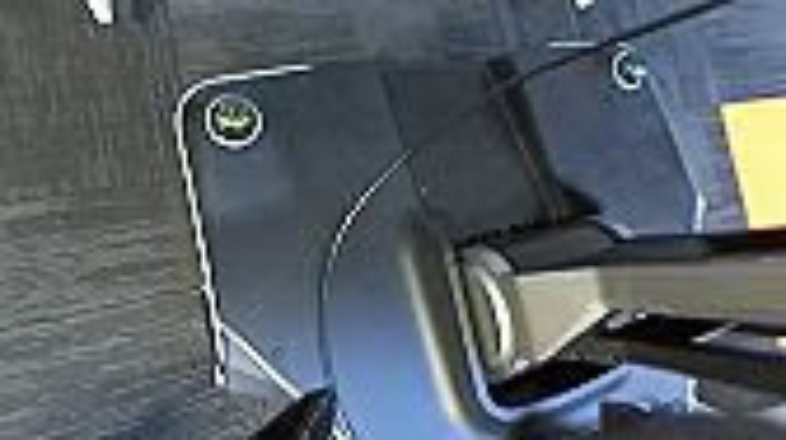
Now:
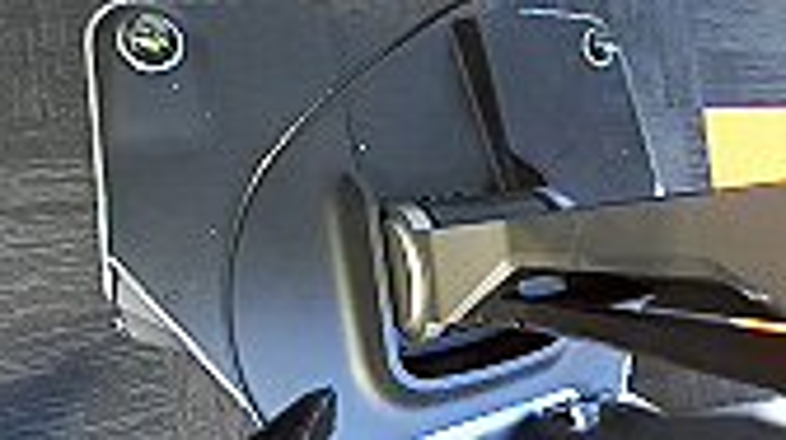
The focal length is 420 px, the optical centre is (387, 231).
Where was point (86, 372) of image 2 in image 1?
[168, 422]
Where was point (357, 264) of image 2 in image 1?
[438, 306]
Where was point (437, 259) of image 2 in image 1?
[525, 304]
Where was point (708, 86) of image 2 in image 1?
[723, 83]
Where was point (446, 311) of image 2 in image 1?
[539, 350]
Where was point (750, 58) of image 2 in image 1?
[761, 51]
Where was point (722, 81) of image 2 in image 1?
[737, 77]
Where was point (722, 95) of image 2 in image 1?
[738, 90]
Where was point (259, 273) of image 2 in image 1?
[351, 324]
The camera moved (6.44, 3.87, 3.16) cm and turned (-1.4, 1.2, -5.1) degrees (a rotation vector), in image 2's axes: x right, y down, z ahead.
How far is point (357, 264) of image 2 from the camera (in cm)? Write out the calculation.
Same point in image 1: (438, 306)
Lens distortion: small
Corrected for the turn = (438, 306) rotated by (1.4, -1.2, 5.1) degrees = (423, 299)
Parallax in x = 423 − 357 = 66 px
Pixels from centre = 423 − 387 = 36 px
Depth = (focal length × move right − pixels from centre × move ahead) / parallax = (420 × 6.44 − 36 × 3.16) / 66 = (2704.8 − 113.76) / 66 = 2591.04 / 66 = 39.3 cm
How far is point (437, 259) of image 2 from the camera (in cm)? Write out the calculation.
Same point in image 1: (525, 304)
Lens distortion: small
Corrected for the turn = (525, 304) rotated by (1.4, -1.2, 5.1) degrees = (508, 304)
Parallax in x = 508 − 437 = 71 px
Pixels from centre = 508 − 387 = 121 px
Depth = (focal length × move right − pixels from centre × move ahead) / parallax = (420 × 6.44 − 121 × 3.16) / 71 = (2704.8 − 382.36) / 71 = 2322.44 / 71 = 32.7 cm
